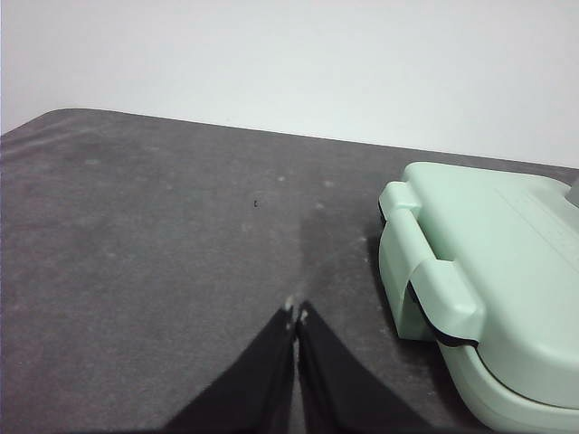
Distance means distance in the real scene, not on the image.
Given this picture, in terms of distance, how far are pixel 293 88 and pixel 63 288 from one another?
0.485m

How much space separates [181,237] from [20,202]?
0.168 metres

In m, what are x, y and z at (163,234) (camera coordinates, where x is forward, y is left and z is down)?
(0.387, 0.125, 0.016)

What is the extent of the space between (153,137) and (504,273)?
52.0cm

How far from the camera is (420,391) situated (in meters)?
0.266

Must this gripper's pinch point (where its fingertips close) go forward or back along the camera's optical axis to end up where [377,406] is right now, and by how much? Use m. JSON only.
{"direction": "back", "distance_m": 0.052}

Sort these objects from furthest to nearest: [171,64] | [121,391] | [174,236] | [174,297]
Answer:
[171,64] > [174,236] > [174,297] > [121,391]

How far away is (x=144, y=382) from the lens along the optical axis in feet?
0.810

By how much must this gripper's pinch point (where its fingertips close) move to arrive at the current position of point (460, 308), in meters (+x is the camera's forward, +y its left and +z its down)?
(0.104, -0.090, 0.021)

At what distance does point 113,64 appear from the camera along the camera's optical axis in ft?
2.133

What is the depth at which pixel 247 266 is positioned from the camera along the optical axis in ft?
1.184

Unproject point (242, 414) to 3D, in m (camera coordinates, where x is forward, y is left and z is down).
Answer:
(0.070, 0.009, 0.033)

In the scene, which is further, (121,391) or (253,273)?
(253,273)

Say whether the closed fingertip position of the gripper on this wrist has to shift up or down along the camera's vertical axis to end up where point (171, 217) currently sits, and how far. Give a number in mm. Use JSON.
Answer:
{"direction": "up", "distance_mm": 29}

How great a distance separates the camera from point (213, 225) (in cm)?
41.3

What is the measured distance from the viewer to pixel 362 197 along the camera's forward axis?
0.513 metres

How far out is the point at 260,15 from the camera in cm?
62.6

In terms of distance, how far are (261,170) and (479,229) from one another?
324 mm

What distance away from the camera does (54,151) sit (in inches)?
20.61

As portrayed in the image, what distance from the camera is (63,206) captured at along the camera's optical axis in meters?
0.410

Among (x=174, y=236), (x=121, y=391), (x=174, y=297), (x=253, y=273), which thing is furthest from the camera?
(x=174, y=236)

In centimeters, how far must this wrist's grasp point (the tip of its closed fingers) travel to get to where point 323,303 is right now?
21.1

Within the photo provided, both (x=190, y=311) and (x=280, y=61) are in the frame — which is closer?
(x=190, y=311)

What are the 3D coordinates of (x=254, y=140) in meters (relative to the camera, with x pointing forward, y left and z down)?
(0.654, 0.066, -0.122)

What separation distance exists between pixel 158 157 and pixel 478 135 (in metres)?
0.538

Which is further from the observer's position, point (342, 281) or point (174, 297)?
point (342, 281)

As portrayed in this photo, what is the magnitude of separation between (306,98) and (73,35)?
36.9cm
